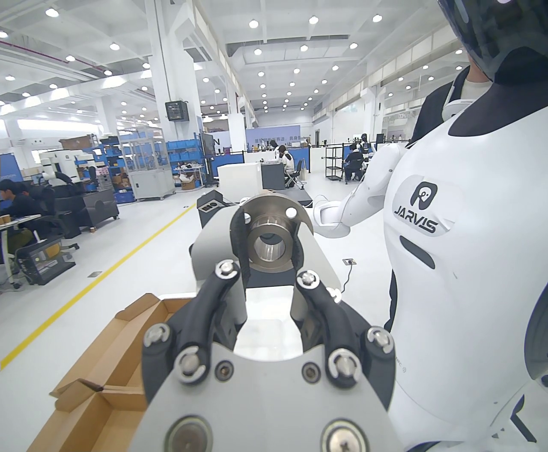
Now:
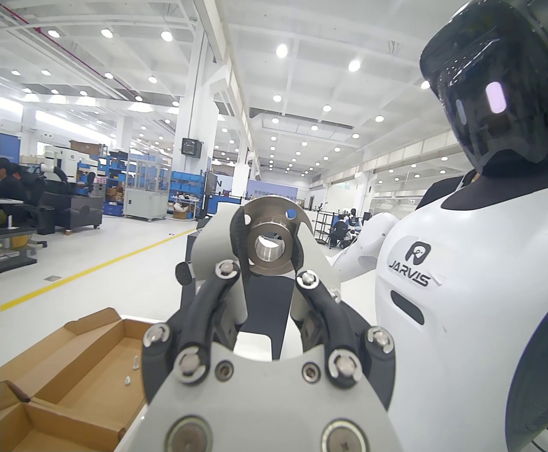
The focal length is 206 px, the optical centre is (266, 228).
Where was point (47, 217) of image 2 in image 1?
[68, 221]
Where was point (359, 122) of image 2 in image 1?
[355, 28]
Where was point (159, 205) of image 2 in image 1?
[166, 181]
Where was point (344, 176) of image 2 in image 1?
[349, 97]
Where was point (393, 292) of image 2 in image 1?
[401, 237]
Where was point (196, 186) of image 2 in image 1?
[194, 152]
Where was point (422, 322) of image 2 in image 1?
[433, 267]
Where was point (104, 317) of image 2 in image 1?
[145, 302]
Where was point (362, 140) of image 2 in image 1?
[362, 49]
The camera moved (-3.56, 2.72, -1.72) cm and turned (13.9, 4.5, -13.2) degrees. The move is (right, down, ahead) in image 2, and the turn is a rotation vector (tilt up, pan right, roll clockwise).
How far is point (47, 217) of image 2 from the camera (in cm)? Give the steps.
Match in image 1: (68, 221)
Lens distortion: too large to triangulate
Depth by eye ≈ 317.6 cm
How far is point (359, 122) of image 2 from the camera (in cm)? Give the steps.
Match in image 1: (355, 28)
Lens distortion: too large to triangulate
Depth by eye ≈ 685.0 cm
